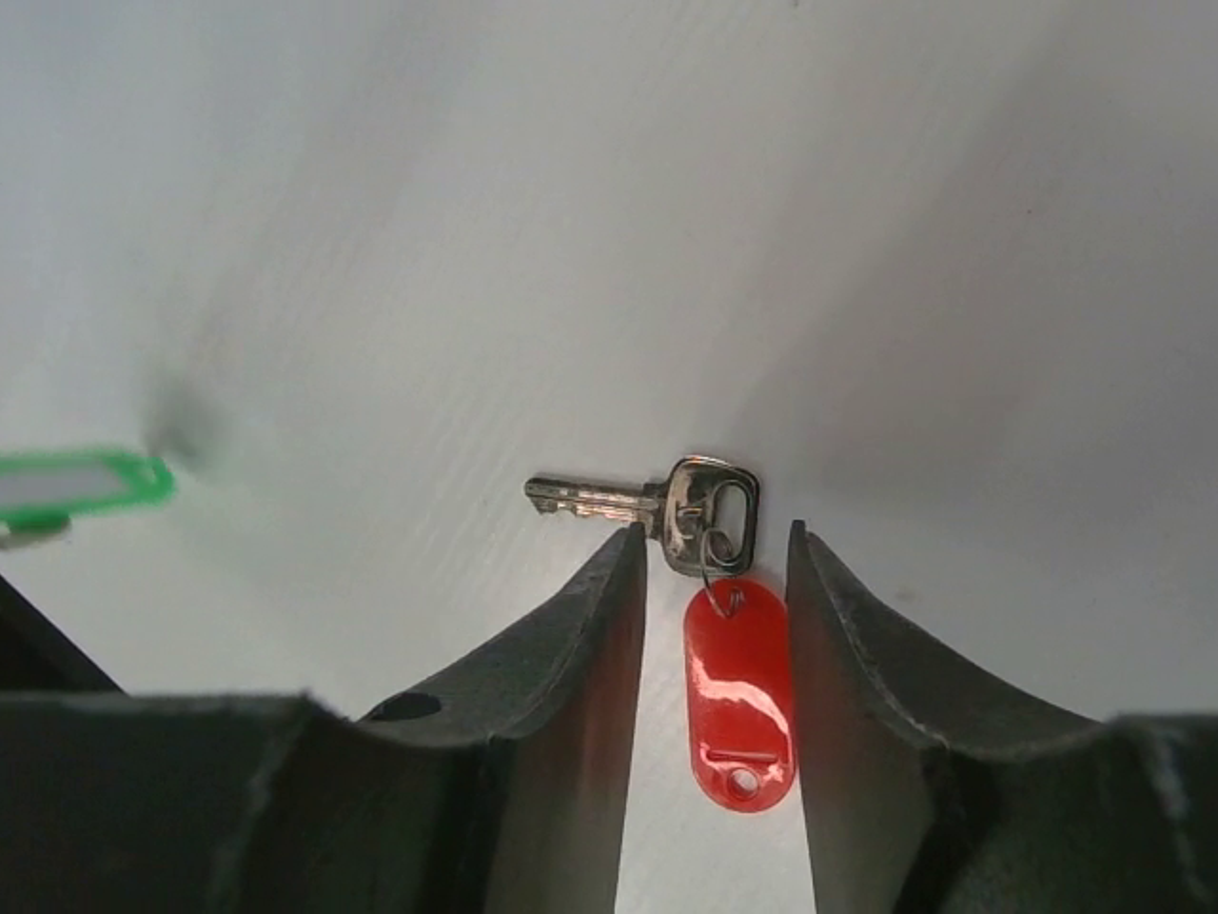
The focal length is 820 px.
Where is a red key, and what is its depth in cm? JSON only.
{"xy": [735, 642], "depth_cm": 16.8}
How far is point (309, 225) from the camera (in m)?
0.197
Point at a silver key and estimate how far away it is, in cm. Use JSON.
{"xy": [672, 505], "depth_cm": 17.3}
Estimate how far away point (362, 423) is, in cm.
19.6
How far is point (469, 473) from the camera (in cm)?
18.8
